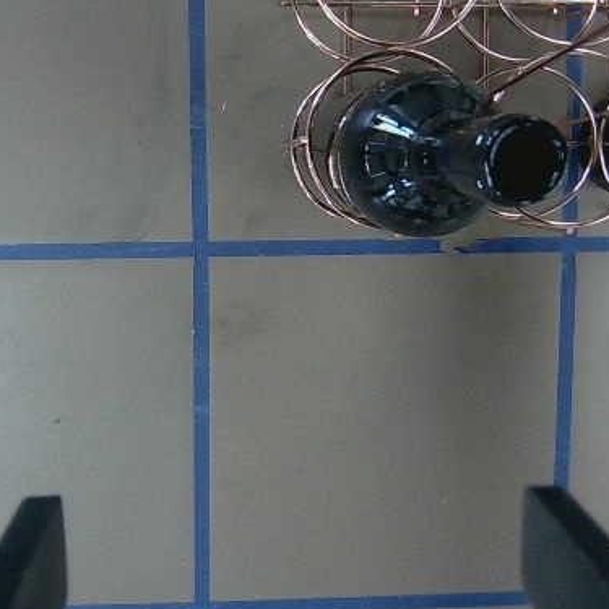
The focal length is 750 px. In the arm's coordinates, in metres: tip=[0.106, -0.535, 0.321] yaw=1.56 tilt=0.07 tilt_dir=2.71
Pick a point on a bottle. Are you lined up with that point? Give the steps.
Bottle: pixel (421, 156)
Where the gripper would land: (238, 309)
Gap right in the picture ≈ 0.065 m
Gap up in the picture ≈ 0.084 m
Picture right, in the arm's axes = (cos(yaw), sin(yaw)) = (cos(1.56), sin(1.56)) = (0.011, 1.000)
Picture up, in the arm's axes = (-sin(yaw), cos(yaw)) = (-1.000, 0.011)
Move = gap right × picture right + gap up × picture up = 0.065 × (0.011, 1.000) + 0.084 × (-1.000, 0.011) = (-0.083, 0.066) m
Target = tip + move = (0.106, -0.535) + (-0.083, 0.066) = (0.023, -0.469) m
Distance to move = √((-0.083)² + 0.066²) = 0.106 m
Lined up (within 0.02 m)? 0.106 ≥ 0.02, so no
